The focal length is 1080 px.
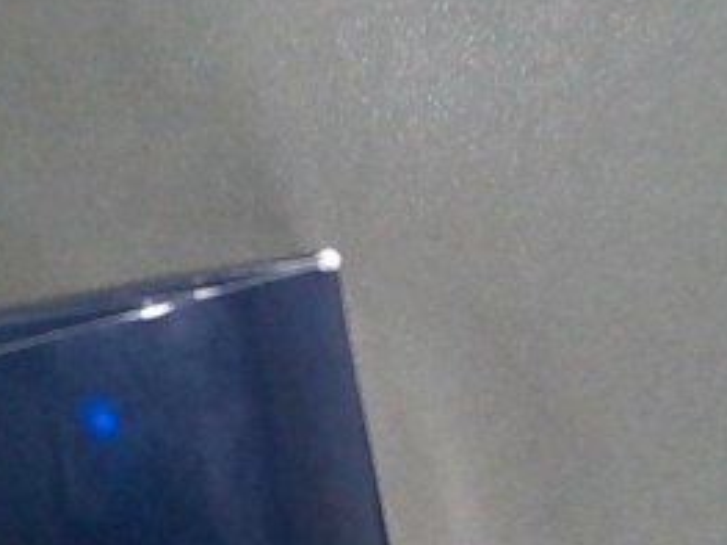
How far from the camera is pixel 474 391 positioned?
195 mm

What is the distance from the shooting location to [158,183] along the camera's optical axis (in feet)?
0.63

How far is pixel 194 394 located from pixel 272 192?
9.1 cm

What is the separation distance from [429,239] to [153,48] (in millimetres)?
58

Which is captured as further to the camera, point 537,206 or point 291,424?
point 537,206

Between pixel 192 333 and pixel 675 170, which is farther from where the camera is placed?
pixel 675 170

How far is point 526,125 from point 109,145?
72mm

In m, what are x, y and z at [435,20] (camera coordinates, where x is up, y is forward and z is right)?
(0.042, 0.190, 0.012)

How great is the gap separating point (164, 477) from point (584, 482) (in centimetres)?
11.2

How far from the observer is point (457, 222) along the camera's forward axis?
0.631ft

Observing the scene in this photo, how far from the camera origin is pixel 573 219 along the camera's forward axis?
19.3 centimetres

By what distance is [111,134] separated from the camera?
0.624ft

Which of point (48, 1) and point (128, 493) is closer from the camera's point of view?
point (128, 493)

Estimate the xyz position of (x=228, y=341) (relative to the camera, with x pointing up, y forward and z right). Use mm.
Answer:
(-7, 106, -13)

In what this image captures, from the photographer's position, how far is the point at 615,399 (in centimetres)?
19.5

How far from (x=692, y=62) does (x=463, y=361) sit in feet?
0.21

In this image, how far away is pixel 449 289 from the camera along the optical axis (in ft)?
0.63

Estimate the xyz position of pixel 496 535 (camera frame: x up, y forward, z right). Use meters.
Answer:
(-0.049, 0.198, 0.025)

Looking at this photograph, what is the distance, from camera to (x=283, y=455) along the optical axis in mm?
109

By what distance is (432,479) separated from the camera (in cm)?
19.6

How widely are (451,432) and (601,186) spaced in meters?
0.05
